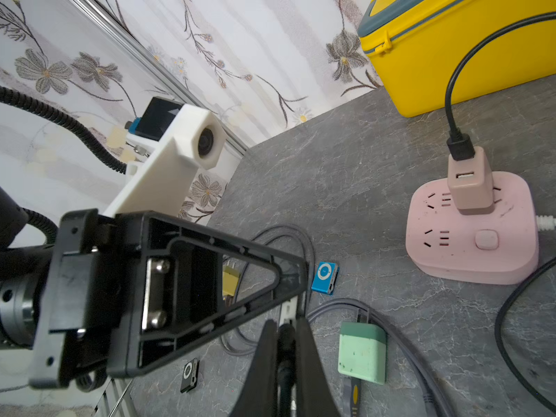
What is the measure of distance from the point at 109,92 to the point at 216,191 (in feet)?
1.308

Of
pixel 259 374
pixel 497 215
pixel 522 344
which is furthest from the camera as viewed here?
pixel 497 215

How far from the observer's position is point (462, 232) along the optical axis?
0.214 metres

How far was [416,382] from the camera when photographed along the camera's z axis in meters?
0.210

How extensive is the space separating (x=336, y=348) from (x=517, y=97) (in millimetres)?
350

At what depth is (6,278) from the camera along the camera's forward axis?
12.7 centimetres

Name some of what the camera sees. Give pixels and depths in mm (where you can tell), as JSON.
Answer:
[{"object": "black cable", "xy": [460, 146]}, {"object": "pink adapter", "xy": [469, 184], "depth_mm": 189}]

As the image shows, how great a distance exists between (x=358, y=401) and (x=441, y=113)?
0.361 metres

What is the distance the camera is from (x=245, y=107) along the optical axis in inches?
29.68

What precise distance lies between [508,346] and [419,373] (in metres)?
0.070

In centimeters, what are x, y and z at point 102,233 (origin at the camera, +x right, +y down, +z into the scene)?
(-7.4, 1.0, 10.1)

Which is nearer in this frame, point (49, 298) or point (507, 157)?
point (49, 298)

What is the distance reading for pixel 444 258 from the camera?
0.704ft

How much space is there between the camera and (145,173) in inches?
5.04

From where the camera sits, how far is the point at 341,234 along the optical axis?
1.162ft

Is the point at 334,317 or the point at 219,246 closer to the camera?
the point at 219,246

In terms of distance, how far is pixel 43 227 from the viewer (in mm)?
139

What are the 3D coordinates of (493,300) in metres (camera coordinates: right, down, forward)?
(0.185, 0.073, 0.199)
